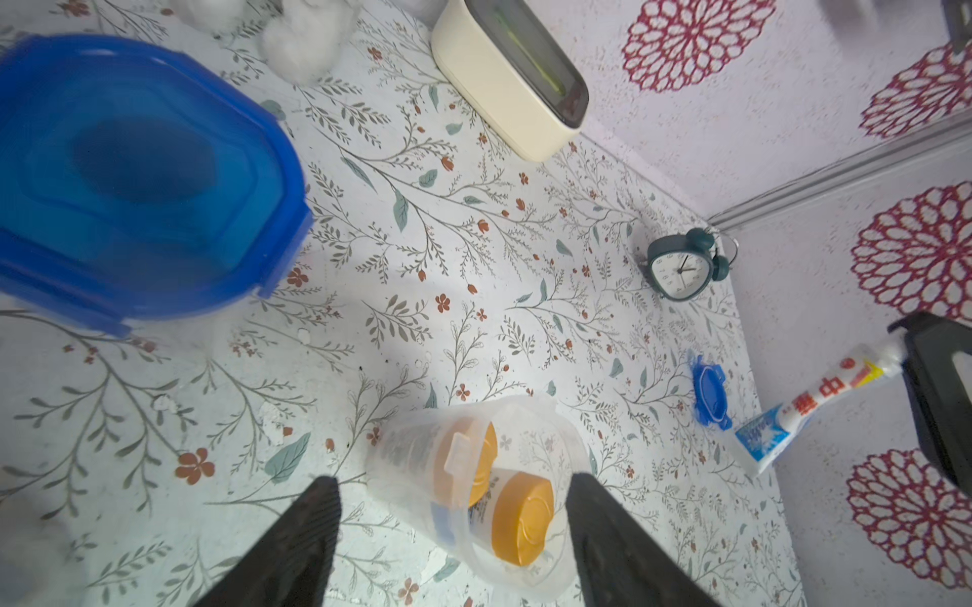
Input: In this image, is the blue lid at (116, 95) less than 20 inches from the tips of the fingers? (Y/N)
Output: Y
